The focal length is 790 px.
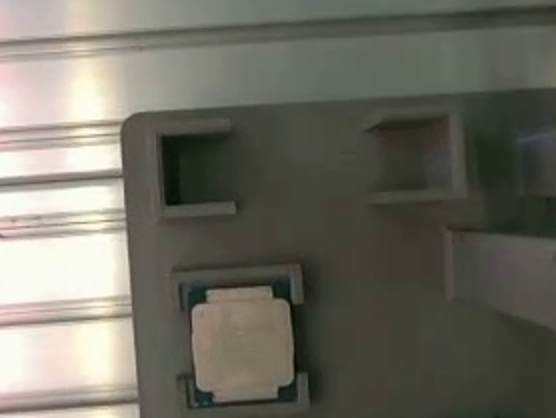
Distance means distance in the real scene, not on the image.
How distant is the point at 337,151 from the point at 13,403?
185 millimetres

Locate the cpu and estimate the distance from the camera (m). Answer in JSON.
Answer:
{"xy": [243, 345], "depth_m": 0.338}

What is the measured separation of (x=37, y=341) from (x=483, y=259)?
0.644 feet

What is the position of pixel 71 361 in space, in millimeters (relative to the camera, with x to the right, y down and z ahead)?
(-94, 69, 352)

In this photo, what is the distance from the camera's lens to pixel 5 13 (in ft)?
1.137

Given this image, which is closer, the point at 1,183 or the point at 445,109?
the point at 445,109

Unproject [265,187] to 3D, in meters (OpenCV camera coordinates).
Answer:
(-0.006, -0.010, 0.352)

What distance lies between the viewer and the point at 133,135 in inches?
13.64

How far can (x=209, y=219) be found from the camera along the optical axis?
350 millimetres

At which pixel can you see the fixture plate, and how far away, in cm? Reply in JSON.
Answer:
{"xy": [389, 315], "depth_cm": 35.9}

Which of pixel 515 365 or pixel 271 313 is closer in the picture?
pixel 271 313

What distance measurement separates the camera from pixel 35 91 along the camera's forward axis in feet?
1.143

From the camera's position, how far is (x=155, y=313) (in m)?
0.348

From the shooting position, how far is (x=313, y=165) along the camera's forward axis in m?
0.354

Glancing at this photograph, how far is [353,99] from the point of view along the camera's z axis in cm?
35.5

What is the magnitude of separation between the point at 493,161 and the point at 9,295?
22.6cm

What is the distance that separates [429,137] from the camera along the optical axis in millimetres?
344

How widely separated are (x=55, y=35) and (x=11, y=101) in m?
0.035
